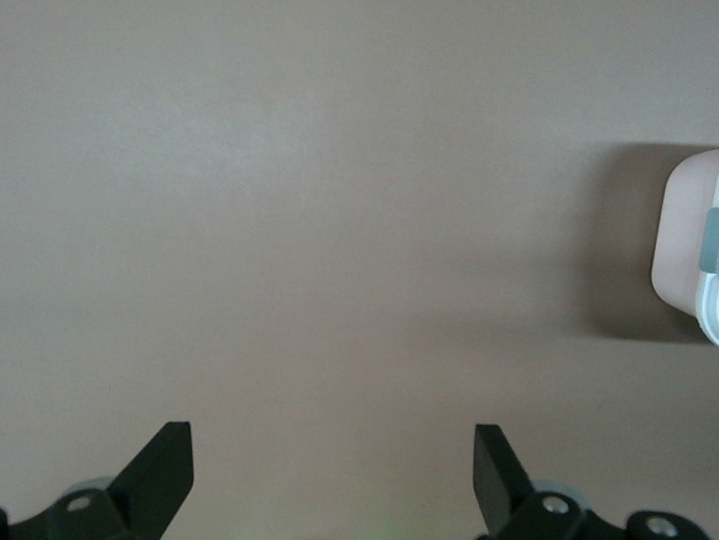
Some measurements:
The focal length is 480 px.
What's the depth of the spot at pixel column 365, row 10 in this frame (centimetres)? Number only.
58
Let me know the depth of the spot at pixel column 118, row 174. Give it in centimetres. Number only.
62
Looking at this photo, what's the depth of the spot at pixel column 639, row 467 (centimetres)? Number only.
67
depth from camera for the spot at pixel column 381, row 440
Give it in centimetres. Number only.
67
